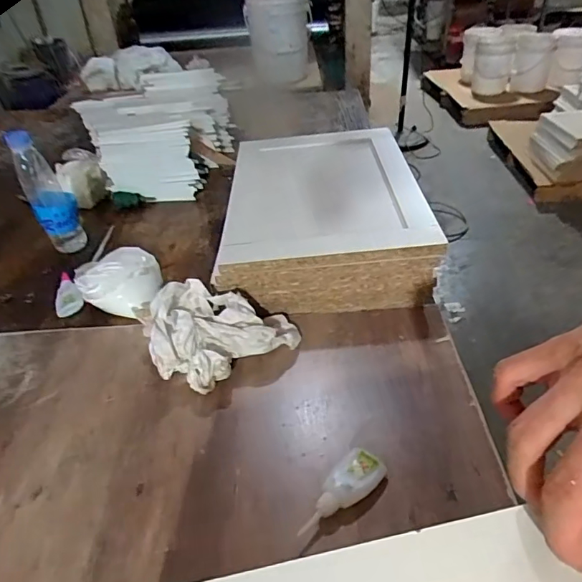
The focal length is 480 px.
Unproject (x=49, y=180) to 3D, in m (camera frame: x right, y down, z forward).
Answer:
(-0.365, -0.167, 0.737)

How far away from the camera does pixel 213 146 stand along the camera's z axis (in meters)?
1.027

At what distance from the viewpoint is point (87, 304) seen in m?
0.664

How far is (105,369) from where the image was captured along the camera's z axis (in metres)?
0.581

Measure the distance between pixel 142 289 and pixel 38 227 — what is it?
239 mm

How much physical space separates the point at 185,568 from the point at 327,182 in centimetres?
70.4

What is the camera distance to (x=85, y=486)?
0.456 metres

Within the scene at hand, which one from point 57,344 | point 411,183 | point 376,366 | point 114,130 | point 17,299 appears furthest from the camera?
point 411,183

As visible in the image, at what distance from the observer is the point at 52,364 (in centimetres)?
59.4

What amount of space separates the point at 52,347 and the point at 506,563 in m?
0.567

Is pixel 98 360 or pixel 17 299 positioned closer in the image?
pixel 98 360

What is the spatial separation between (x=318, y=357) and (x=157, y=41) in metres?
2.422

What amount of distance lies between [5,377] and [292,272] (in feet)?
1.214

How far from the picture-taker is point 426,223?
1.053 metres

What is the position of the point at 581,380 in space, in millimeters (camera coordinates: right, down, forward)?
(139, 43, 224)

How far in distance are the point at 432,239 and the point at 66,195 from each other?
0.736 metres

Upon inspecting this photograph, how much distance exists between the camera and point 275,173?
869 millimetres

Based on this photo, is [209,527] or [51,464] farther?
[51,464]

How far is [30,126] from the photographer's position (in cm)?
128.0

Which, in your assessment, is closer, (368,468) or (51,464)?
(368,468)

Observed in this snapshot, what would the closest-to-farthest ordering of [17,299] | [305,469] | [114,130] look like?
[305,469] → [17,299] → [114,130]

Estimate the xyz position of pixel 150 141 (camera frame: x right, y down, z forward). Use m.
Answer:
(-0.251, -0.268, 0.872)

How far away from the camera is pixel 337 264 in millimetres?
589
